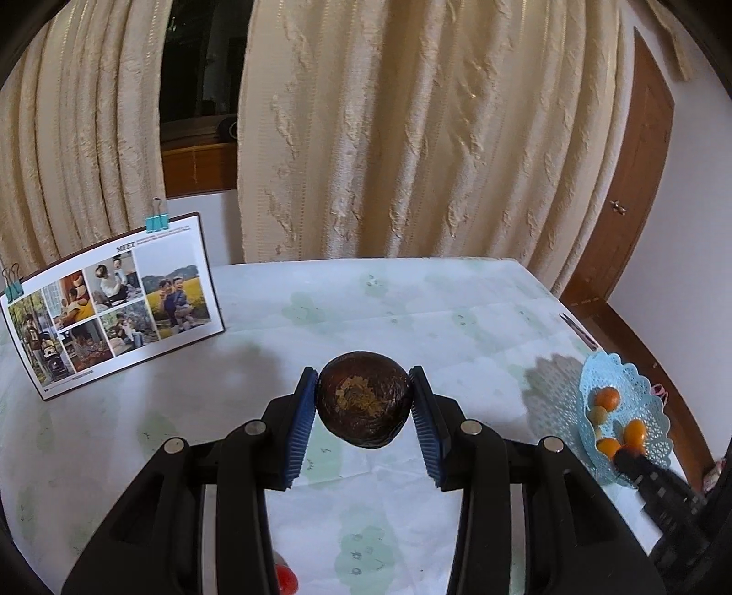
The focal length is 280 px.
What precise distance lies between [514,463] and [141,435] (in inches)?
11.77

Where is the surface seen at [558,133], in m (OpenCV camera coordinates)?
(0.583, -0.502, 0.574)

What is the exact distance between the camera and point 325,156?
48.9 centimetres

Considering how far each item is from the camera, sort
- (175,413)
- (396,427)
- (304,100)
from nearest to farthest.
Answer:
(396,427) < (175,413) < (304,100)

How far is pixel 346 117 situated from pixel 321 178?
140 millimetres

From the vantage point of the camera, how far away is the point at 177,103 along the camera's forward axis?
491 millimetres

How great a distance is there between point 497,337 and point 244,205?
512mm

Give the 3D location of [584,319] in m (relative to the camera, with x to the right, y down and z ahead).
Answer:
(1.861, 0.143, 1.819)

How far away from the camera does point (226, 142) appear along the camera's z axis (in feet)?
1.623

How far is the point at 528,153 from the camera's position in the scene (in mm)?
598

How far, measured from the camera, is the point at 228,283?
36.1cm

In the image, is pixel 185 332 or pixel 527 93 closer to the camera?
pixel 185 332

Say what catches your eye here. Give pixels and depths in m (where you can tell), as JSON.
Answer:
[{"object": "photo board", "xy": [110, 302]}, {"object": "dark brown round fruit", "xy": [363, 405], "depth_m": 0.103}, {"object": "white cloth", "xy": [412, 311], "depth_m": 0.390}, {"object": "red fruit", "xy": [286, 579]}]

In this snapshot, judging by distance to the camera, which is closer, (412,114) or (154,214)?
(154,214)

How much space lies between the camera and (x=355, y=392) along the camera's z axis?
0.346 feet

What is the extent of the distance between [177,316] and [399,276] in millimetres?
324

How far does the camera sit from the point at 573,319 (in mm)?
444

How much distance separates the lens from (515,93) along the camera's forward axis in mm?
523
